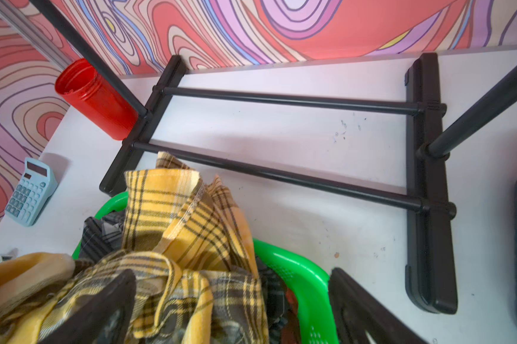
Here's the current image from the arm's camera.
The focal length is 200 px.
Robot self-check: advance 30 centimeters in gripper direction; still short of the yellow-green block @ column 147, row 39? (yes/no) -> There isn't a yellow-green block in this view.
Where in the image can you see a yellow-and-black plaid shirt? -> column 174, row 210
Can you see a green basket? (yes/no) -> yes
